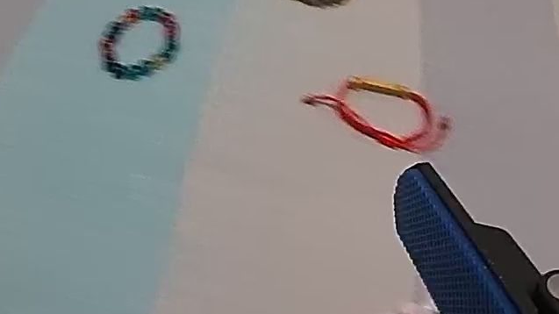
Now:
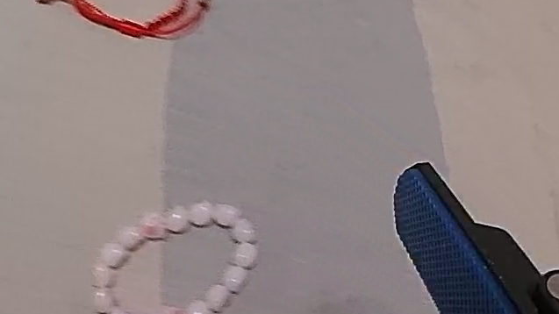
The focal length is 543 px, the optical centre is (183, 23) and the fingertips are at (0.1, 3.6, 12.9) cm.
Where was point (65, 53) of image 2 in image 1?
[332, 155]
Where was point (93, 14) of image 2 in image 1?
[355, 122]
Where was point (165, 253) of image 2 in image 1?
out of view
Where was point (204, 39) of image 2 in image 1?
[446, 157]
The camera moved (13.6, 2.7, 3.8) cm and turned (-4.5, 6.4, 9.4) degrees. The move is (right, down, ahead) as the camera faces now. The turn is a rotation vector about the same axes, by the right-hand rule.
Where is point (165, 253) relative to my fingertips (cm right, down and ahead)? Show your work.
Match in image 1: out of view, so can't triangulate
Depth by eye ≈ 23.9 cm
Right of the camera ≈ -0.9 cm
Down from the camera ≈ 10.9 cm
From the fingertips = (right, down, depth) - fingertips = (-0.9, 10.9, 23.9) - (0.1, 3.6, 12.9) = (-1.0, 7.3, 11.0) cm
Between the fingers? no
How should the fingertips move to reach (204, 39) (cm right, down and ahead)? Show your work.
Match in image 1: (446, 157)
Lens distortion: too large to triangulate
Depth by eye ≈ 31.0 cm
Right of the camera = (x - centre x) × depth / focal length = (204 - 183) × 31.0 / 543 = 1.2 cm
Down from the camera = (y - centre y) × depth / focal length = (39 - 23) × 31.0 / 543 = 0.9 cm
From the fingertips = (right, down, depth) - fingertips = (1.2, 0.9, 31.0) - (0.1, 3.6, 12.9) = (1.1, -2.7, 18.1) cm
Between the fingers? no
